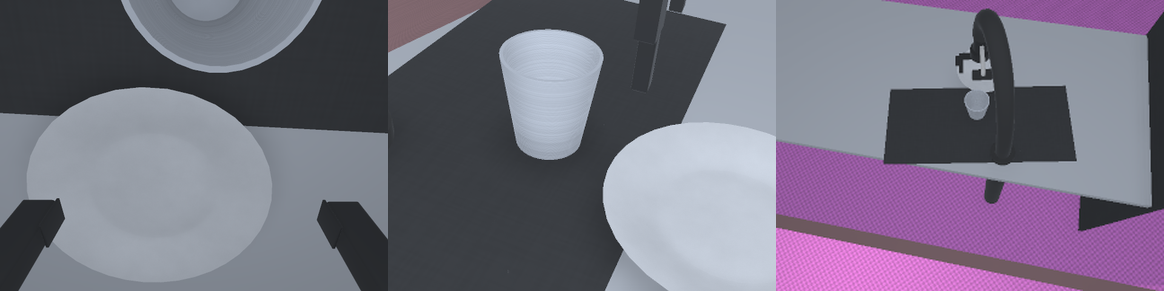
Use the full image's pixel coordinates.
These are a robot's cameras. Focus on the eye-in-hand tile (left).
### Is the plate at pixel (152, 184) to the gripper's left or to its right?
left

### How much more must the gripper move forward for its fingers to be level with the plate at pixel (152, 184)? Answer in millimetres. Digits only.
126

